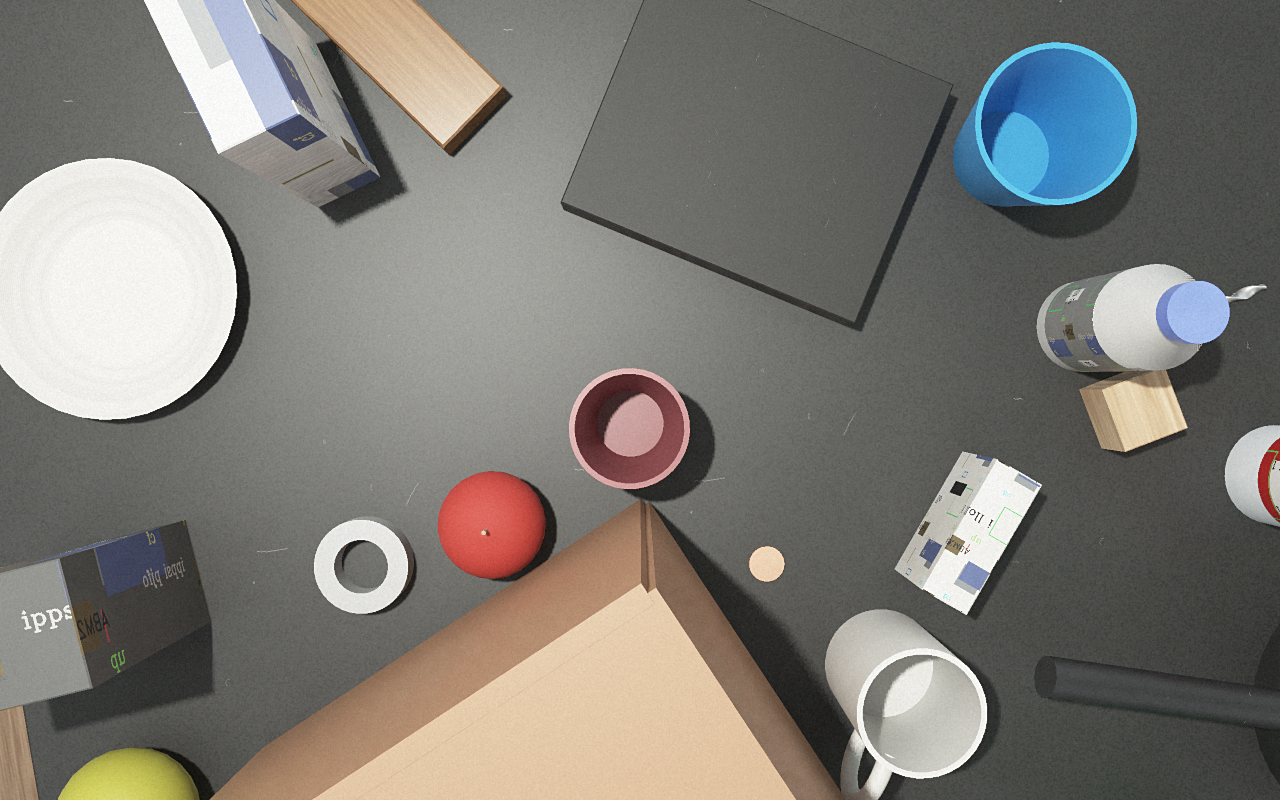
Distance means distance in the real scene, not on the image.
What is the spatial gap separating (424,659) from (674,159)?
31.2 centimetres

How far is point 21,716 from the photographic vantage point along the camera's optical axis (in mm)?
1413

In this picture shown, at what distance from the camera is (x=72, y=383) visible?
2.408ft

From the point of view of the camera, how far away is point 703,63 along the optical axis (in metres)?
0.71

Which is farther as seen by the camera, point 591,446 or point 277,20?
point 591,446

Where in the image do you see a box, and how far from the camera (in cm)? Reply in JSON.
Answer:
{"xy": [757, 149], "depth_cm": 71.3}

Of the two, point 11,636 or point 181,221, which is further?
point 181,221

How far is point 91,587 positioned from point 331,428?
0.585ft

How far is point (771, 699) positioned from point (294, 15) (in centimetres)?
48.8

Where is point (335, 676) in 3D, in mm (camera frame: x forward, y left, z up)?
(751, 185, -168)

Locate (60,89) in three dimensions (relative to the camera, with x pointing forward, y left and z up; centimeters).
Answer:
(74.5, 34.9, 18.7)

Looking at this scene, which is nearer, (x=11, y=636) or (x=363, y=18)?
(x=11, y=636)

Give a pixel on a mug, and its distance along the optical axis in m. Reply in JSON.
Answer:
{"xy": [902, 702], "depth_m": 0.747}

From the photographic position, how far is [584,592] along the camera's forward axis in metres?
0.51

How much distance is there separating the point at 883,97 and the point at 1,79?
0.53 m

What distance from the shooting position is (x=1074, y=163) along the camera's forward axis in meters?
0.71

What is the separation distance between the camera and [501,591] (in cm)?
74.3

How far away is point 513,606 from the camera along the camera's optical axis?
0.62 metres

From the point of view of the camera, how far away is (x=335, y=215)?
2.450ft
